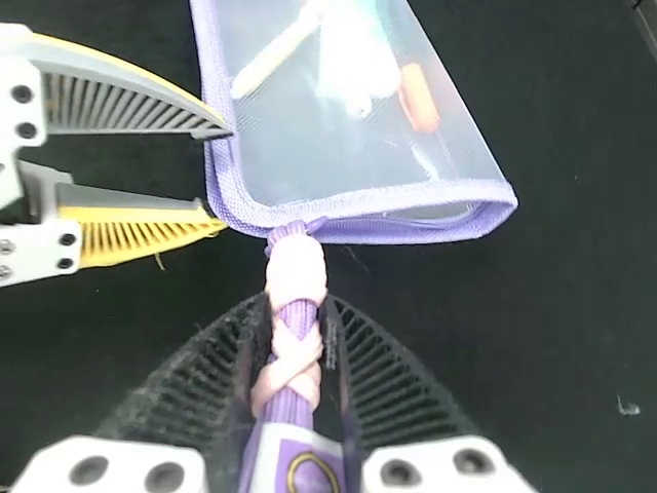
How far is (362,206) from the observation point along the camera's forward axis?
200 mm

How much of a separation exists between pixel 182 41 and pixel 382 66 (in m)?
0.13

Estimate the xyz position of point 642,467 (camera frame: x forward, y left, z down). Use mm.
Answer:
(368, -255, 182)

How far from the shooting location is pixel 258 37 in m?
0.30

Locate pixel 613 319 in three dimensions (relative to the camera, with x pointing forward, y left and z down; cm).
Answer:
(36.4, -22.6, 6.2)

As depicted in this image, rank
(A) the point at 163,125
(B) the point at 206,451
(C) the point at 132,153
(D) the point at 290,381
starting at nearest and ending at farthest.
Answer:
(B) the point at 206,451
(D) the point at 290,381
(A) the point at 163,125
(C) the point at 132,153

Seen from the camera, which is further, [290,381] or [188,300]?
[188,300]

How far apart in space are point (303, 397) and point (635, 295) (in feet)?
1.17

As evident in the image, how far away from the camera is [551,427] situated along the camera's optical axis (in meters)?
0.35

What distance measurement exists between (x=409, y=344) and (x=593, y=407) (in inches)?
6.33

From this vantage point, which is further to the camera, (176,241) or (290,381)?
(176,241)

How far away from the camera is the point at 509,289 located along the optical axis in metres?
0.34

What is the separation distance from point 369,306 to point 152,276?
143 mm

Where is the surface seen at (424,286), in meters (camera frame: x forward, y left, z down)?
(0.330, -0.072, 0.033)

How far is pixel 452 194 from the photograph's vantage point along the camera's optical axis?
7.56 inches

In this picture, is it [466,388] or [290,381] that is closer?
[290,381]

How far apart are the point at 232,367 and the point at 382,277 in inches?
9.03

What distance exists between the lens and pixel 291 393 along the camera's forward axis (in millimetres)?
116

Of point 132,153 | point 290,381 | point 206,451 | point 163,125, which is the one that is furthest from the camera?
point 132,153

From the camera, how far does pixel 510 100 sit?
1.144 feet

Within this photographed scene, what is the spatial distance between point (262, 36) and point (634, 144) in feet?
0.99

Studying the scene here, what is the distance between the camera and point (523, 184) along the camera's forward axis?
13.74 inches

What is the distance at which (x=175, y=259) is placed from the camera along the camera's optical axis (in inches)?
11.48
